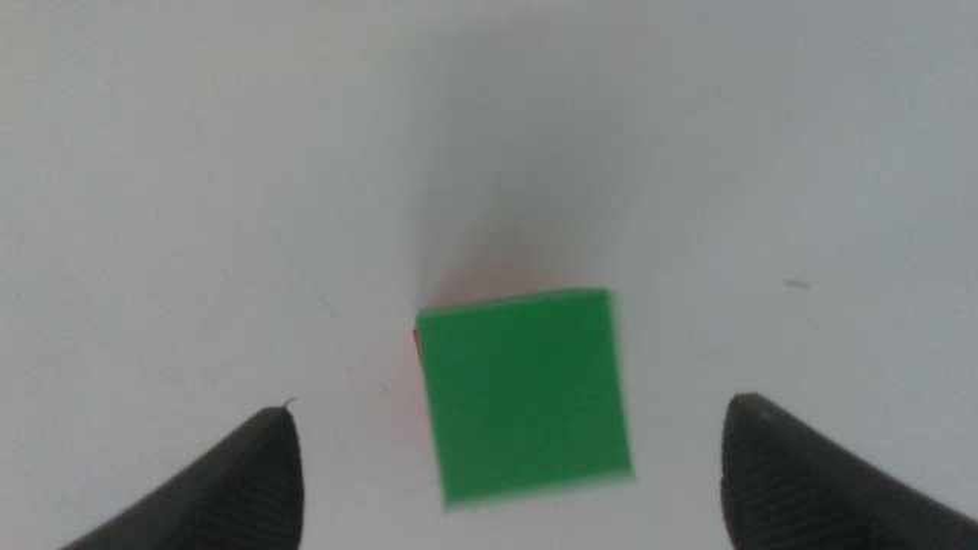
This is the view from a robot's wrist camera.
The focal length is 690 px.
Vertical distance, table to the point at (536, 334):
10.3 cm
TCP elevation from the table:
15.3 cm
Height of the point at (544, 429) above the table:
10.2 cm
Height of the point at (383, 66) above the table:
0.0 cm
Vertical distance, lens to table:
27.1 cm
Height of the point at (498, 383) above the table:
10.3 cm
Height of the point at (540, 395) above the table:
10.2 cm
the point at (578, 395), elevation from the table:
10.2 cm
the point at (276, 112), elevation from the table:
0.0 cm
